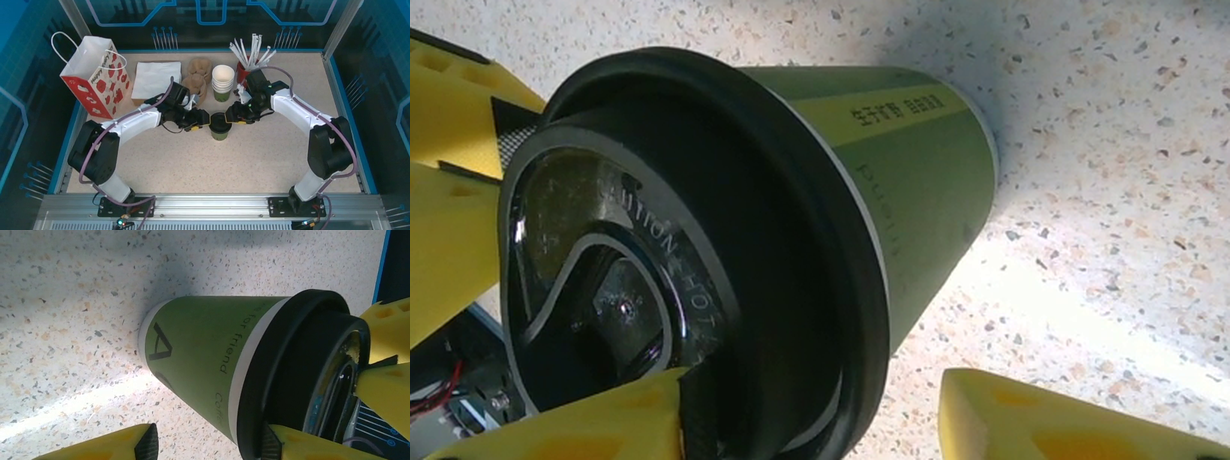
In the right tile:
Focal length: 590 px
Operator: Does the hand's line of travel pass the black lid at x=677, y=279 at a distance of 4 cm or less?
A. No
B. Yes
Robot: B
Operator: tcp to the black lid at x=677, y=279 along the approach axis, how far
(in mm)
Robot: 6 mm
